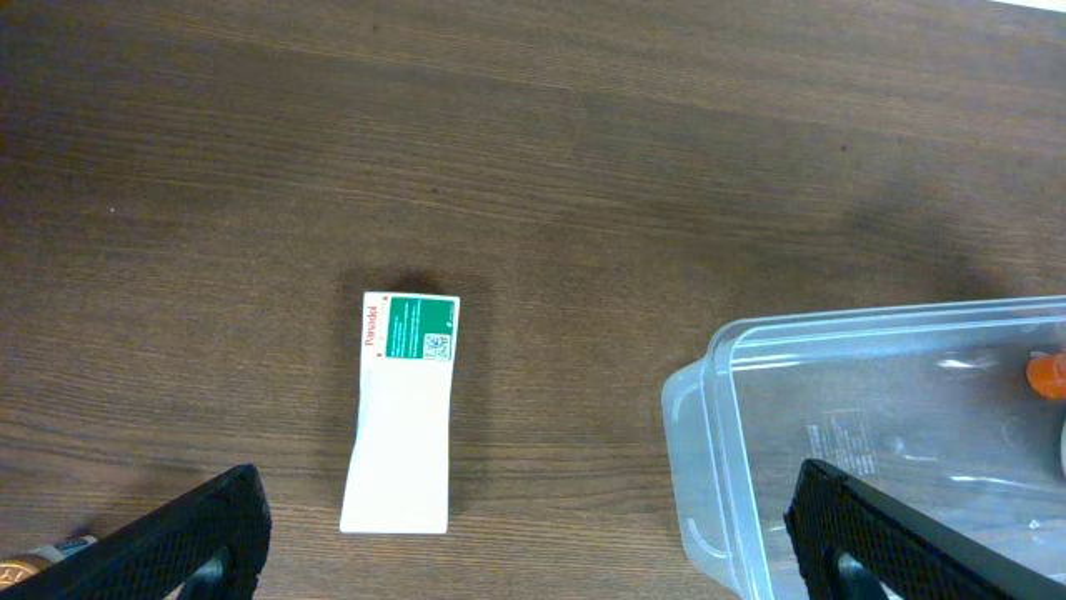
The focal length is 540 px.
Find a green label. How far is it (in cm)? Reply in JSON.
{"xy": [420, 315], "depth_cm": 28.7}
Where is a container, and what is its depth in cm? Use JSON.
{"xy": [883, 390], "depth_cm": 34.3}
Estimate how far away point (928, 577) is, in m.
0.064
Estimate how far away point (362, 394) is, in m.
0.277
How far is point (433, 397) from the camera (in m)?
0.277
